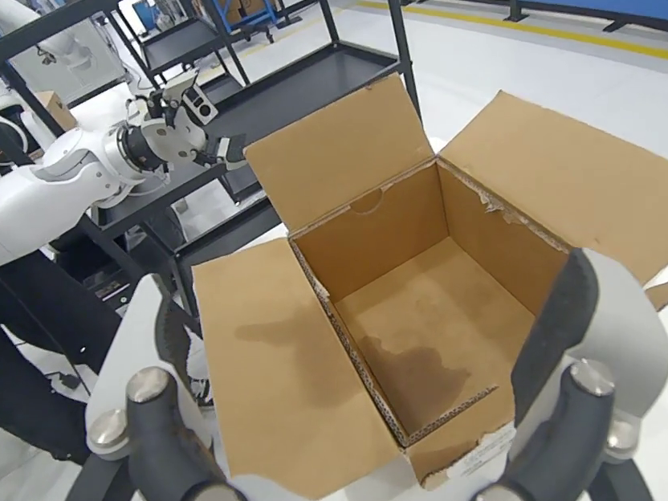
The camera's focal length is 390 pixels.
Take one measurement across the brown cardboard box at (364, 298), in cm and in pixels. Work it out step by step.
True size ≈ 46.7 cm
Edge pixels: (222, 437), (555, 112)
Size in the image = sqrt((555 - 222)^2 + (437 - 112)^2) = 465 px
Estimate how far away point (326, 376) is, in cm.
33.1
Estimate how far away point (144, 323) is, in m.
0.091
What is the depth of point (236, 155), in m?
0.526
